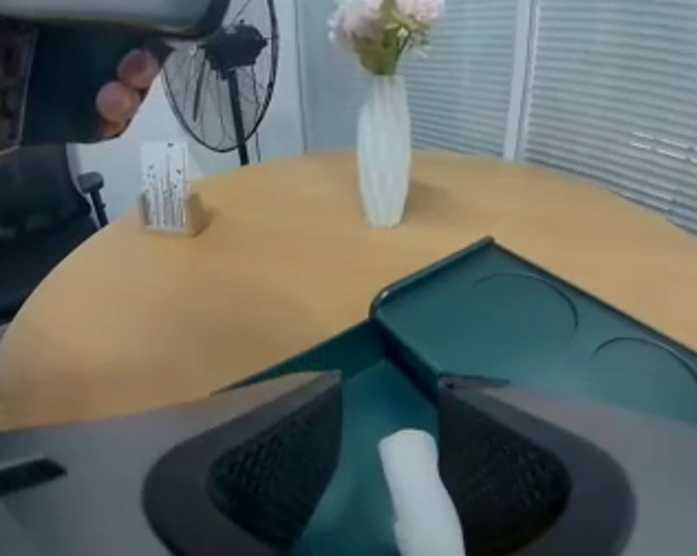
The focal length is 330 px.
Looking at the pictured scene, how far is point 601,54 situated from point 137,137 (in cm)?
174.9

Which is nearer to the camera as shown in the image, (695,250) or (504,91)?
(695,250)

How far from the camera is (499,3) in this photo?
22.20 inches

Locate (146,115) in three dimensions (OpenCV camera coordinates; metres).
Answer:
(-0.940, -0.692, 1.290)

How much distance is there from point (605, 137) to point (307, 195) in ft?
2.113

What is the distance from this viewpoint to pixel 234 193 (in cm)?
63.1

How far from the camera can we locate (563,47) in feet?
1.696

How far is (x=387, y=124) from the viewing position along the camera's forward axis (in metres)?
0.386

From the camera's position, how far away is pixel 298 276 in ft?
1.312

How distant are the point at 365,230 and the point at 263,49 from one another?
0.762 meters

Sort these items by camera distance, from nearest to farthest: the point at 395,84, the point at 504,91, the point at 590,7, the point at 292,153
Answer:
the point at 395,84, the point at 590,7, the point at 504,91, the point at 292,153

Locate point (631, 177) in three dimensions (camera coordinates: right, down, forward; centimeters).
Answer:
(59.9, -19.0, 53.3)

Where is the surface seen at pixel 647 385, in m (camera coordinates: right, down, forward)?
(0.184, 0.077, 0.164)

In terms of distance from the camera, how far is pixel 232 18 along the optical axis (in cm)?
97.0

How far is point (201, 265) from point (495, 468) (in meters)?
0.421

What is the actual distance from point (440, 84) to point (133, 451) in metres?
1.004

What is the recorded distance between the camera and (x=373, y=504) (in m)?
0.201

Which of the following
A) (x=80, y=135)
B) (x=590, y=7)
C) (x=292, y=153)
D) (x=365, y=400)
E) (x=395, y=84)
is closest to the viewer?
(x=80, y=135)

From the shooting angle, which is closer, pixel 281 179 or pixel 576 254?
pixel 576 254

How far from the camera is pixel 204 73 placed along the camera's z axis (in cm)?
111.4

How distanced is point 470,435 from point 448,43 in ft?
3.150

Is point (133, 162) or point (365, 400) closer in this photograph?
point (365, 400)

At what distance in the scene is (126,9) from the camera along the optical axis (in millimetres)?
71
